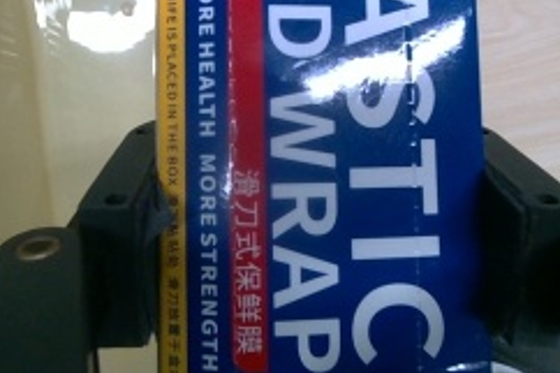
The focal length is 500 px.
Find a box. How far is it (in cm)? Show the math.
Position in the image: (320, 116)
Endpoints: (158, 123), (479, 120)
Apparent span = √((479 - 158)² + (123 - 120)²) = 321 px
Real span ≈ 5.4 cm
Depth = focal length · real span / apparent span = 500 · 5.4 / 321 = 8.4 cm
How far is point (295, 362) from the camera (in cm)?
8.0
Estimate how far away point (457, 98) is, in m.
0.086
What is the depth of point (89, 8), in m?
0.356
